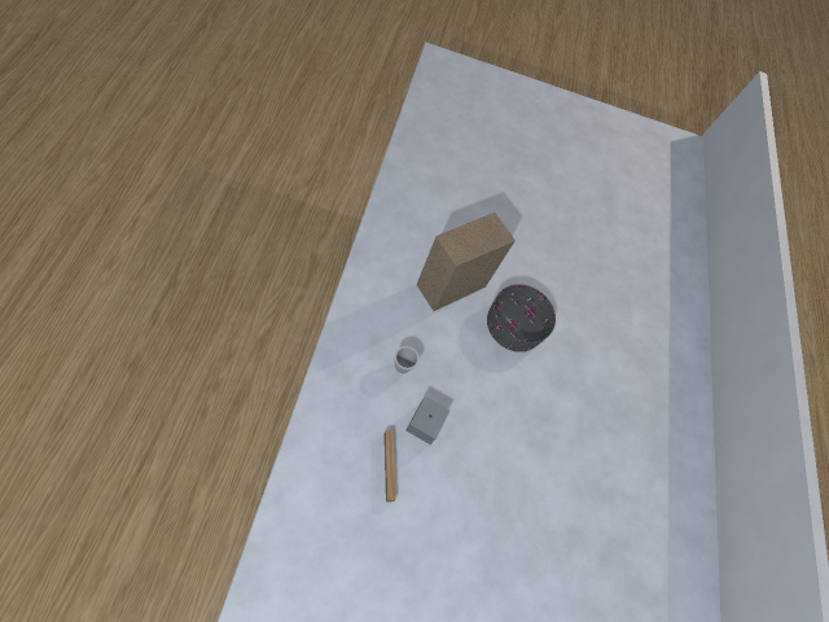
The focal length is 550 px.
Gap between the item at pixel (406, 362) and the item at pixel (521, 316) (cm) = 17.6 centimeters
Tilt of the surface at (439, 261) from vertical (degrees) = 0 deg
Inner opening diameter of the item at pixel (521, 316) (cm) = 12.9 centimeters
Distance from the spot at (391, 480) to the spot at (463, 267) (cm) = 39.5 centimeters
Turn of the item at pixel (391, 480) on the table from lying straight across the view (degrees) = 87 deg
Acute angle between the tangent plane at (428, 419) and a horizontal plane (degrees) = 2 deg
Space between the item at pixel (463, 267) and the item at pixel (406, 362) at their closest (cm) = 11.7 centimeters
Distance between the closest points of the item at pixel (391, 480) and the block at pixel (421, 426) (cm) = 2.6 centimeters
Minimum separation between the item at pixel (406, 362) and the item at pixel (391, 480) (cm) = 11.1 centimeters
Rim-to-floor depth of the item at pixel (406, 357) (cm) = 4.4 centimeters
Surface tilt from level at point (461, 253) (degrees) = 0 deg
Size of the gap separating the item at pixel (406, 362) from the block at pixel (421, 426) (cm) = 5.6 centimeters
